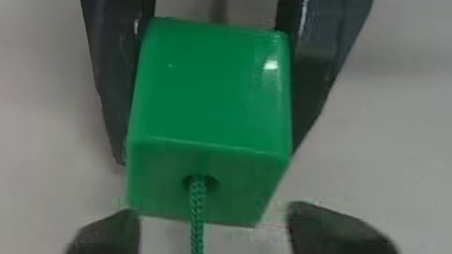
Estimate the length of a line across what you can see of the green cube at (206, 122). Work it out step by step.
Actual size ~ 2.8 cm
Edge pixels: (131, 114), (292, 132)
Size in the image = sqrt((292 - 131)**2 + (132 - 114)**2) = 162 px
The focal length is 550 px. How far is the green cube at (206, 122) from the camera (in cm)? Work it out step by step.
Depth = focal length * actual size / size in the image = 550 * 2.8 / 162 = 9.5 cm
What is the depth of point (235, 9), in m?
0.139
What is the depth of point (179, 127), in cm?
9.2
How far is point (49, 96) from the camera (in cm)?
12.9
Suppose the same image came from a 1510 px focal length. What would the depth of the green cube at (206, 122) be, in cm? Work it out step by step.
Depth = focal length * actual size / size in the image = 1510 * 2.8 / 162 = 26.1 cm
